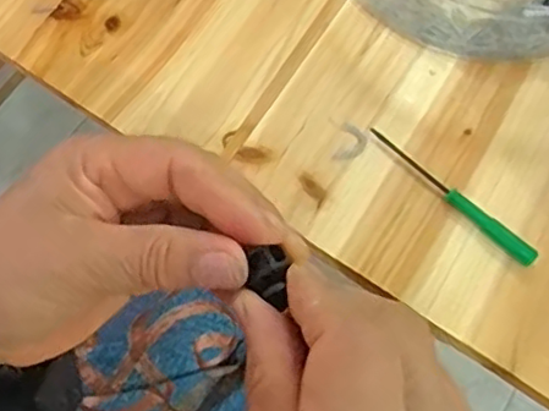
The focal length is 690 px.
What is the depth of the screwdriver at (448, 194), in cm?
35.3
